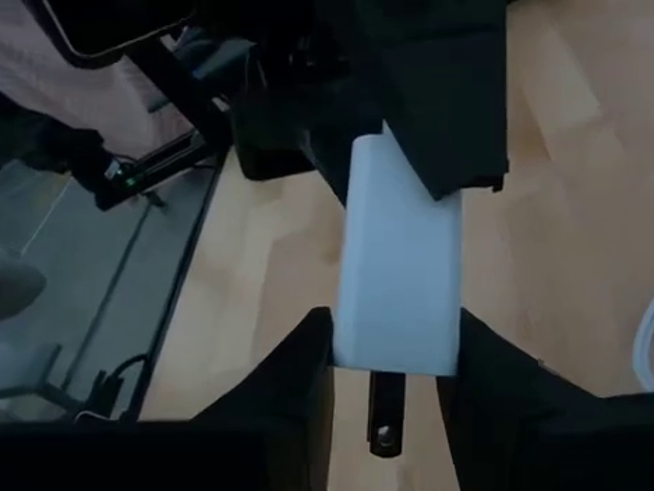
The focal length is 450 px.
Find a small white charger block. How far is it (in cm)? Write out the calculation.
Location: (398, 315)
Opposite edges: (393, 372), (410, 166)
Size in the image = √((410 - 393)² + (372 - 166)²) = 207 px
Actual size ≈ 3.9 cm
Depth = focal length · actual size / size in the image = 450 · 3.9 / 207 = 8.5 cm
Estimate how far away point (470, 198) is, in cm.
33.7
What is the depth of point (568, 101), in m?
0.348
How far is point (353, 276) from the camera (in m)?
0.084
